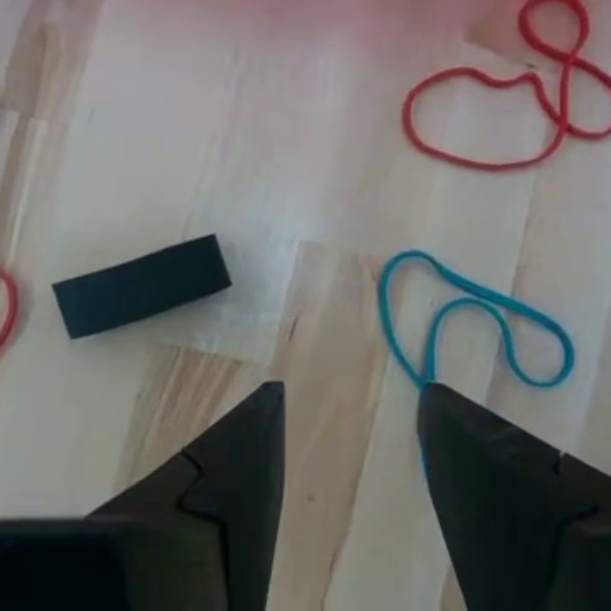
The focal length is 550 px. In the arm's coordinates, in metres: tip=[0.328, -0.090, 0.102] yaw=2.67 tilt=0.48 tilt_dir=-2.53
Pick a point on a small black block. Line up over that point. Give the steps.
Small black block: at (117, 296)
Where the gripper would land: (273, 381)
Gap right in the image ~ -0.053 m
Gap up in the image ~ 0.029 m
Image right, in the arm's axes = (cos(yaw), sin(yaw)) = (cos(2.67), sin(2.67)) = (-0.891, 0.454)
Image up, in the arm's axes = (-sin(yaw), cos(yaw)) = (-0.454, -0.891)
Move = gap right * image right + gap up * image up = -0.053 * (-0.891, 0.454) + 0.029 * (-0.454, -0.891) = (0.034, -0.050) m
Target = tip + move = (0.328, -0.090) + (0.034, -0.050) = (0.362, -0.140) m
Length of the move = sqrt(0.034**2 + (-0.050)**2) = 0.060 m
Lined up to begin with (within 0.02 m)? 0.060 >= 0.02, so no
